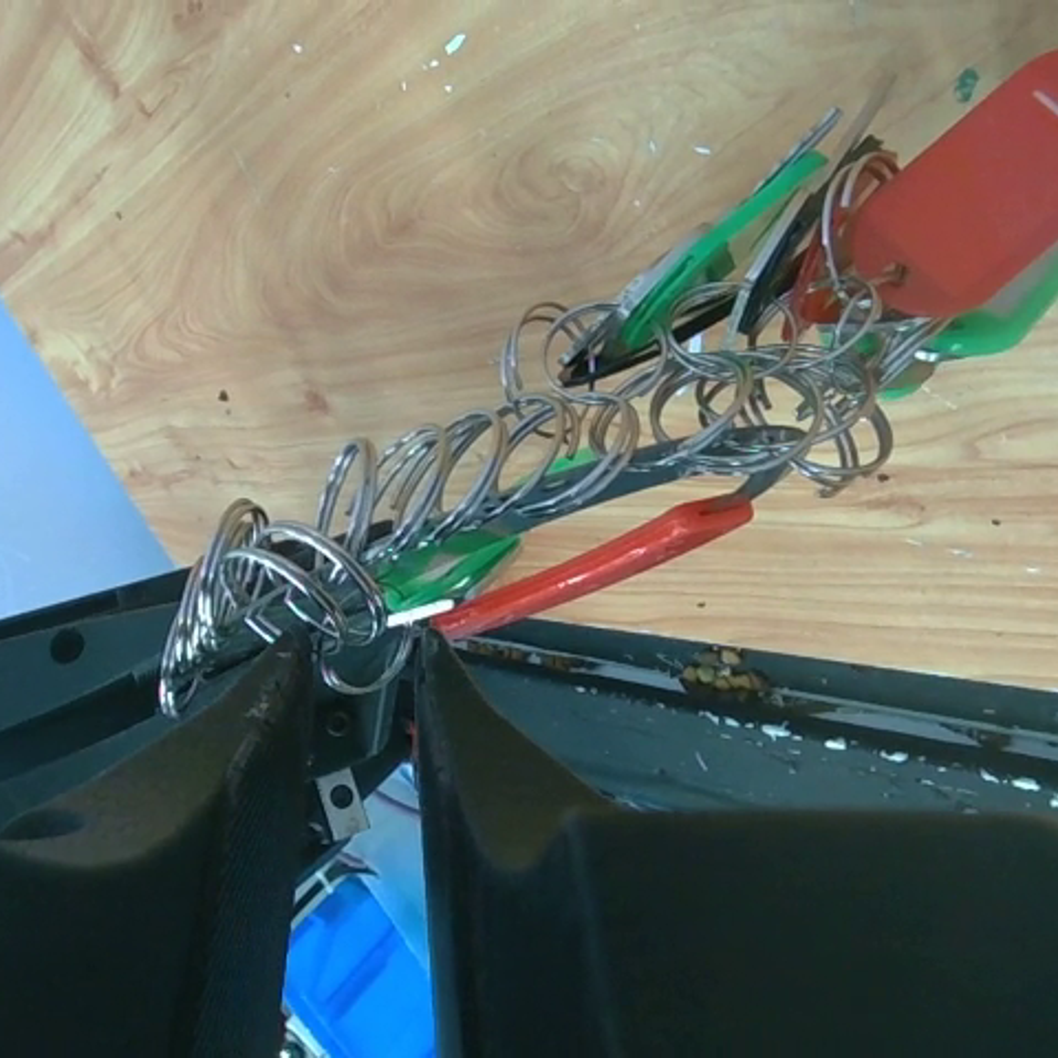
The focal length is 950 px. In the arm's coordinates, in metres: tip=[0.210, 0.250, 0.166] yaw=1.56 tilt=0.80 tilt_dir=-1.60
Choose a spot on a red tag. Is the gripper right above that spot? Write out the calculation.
Red tag: pixel (1050, 144)
Going straight down, the gripper lands at: (504, 535)
Gap right in the image: about 0.034 m
Gap up in the image: about 0.056 m
Image right, in the arm's axes = (cos(yaw), sin(yaw)) = (cos(1.56), sin(1.56)) = (0.011, 1.000)
Image up, in the arm's axes = (-sin(yaw), cos(yaw)) = (-1.000, 0.011)
Move = gap right * image right + gap up * image up = 0.034 * (0.011, 1.000) + 0.056 * (-1.000, 0.011) = (-0.056, 0.035) m
Target = tip + move = (0.210, 0.250) + (-0.056, 0.035) = (0.154, 0.285) m
Distance to move = sqrt((-0.056)^2 + 0.035^2) = 0.066 m
Lined up (within 0.02 m)? 0.066 >= 0.02, so no
